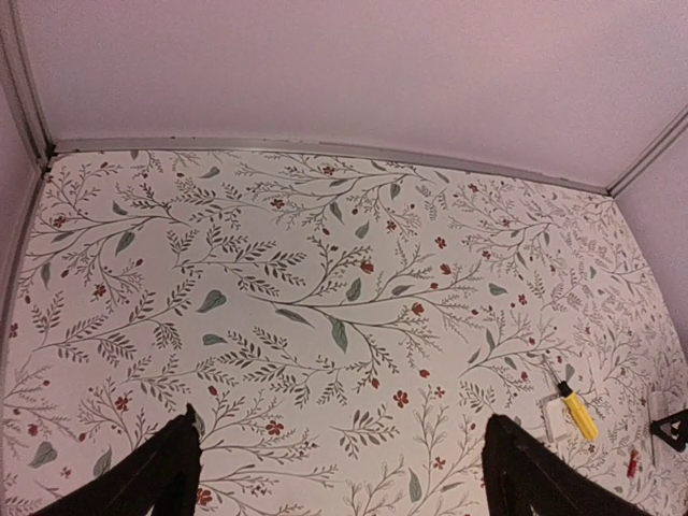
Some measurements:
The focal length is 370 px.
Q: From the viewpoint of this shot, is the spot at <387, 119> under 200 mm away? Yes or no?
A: no
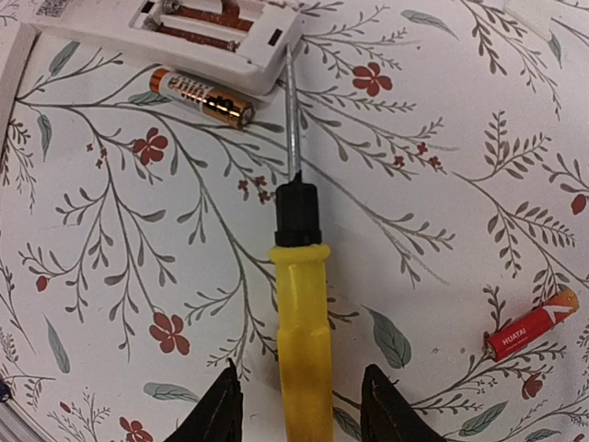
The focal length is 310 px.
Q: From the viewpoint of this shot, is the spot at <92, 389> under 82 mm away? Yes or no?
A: no
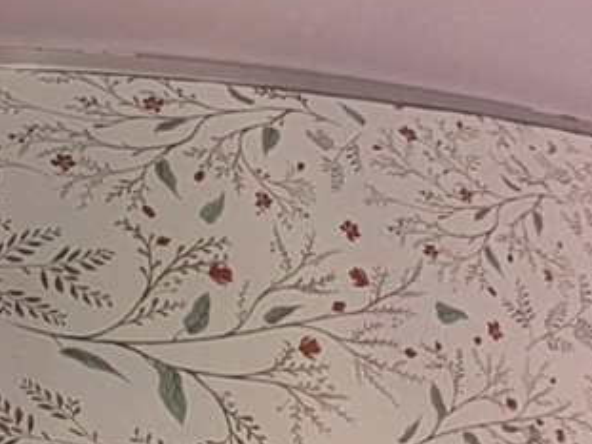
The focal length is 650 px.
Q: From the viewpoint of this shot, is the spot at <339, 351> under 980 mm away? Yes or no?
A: yes
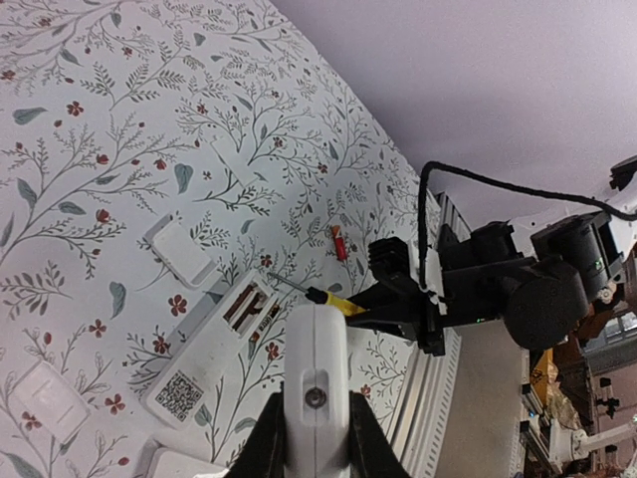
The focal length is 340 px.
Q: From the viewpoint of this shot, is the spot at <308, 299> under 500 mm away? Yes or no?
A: yes
